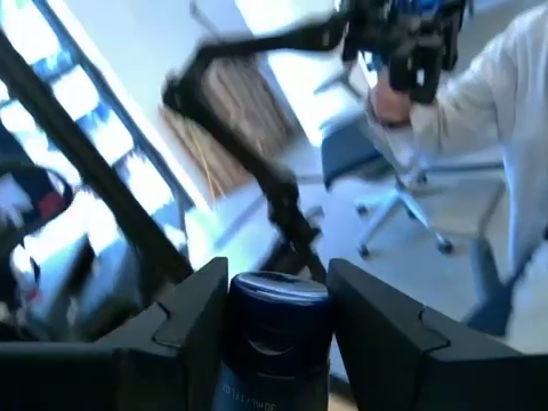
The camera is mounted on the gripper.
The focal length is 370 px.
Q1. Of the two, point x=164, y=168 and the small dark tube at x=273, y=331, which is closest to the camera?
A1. The closer one is the small dark tube at x=273, y=331.

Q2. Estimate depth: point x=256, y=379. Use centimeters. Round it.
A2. About 9 centimeters from the camera.

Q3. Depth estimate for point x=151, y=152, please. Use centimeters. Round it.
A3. 335 centimeters or so.

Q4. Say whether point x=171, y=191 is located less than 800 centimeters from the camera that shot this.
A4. yes

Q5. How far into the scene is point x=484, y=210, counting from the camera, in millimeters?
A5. 717 millimeters from the camera.

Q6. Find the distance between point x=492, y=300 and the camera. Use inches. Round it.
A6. I'd say 30 inches.

